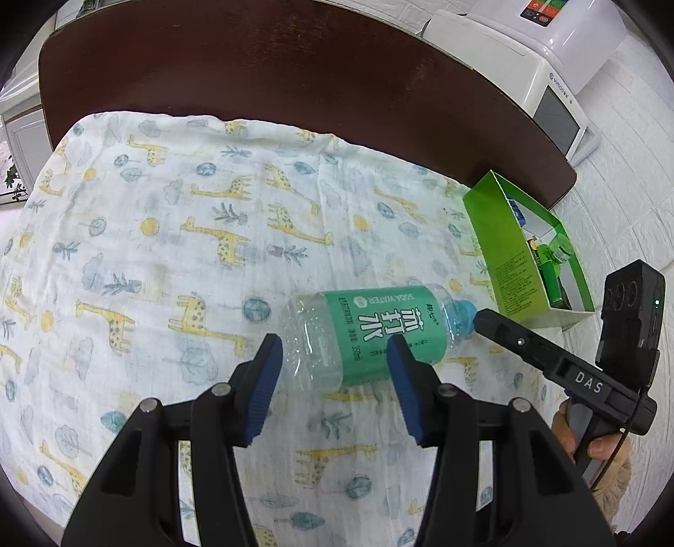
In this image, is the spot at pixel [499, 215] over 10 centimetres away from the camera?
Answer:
Yes
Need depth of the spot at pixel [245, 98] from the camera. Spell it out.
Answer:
Nineteen centimetres
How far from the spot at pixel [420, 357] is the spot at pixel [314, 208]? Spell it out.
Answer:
Sixteen centimetres
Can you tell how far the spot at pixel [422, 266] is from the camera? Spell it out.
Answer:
Twenty-five centimetres
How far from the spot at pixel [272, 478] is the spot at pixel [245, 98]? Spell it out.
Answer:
Thirty-one centimetres
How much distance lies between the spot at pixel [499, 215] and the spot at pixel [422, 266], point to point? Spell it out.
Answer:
Fourteen centimetres
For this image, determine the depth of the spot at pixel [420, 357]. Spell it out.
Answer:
Fourteen centimetres
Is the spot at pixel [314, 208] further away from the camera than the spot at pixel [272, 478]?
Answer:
Yes
